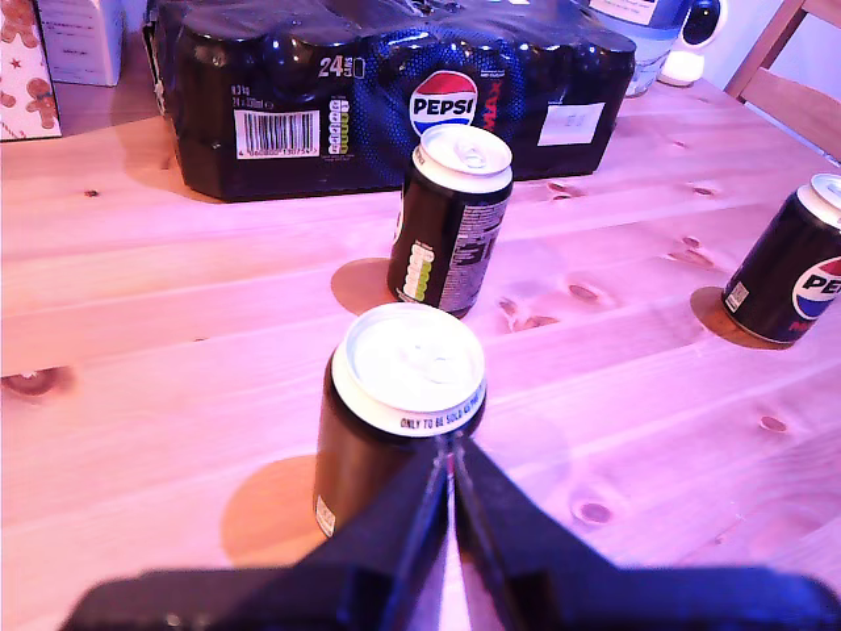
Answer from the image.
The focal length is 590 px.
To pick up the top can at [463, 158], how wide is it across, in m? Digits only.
0.050
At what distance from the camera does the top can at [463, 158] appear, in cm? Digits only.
31.2
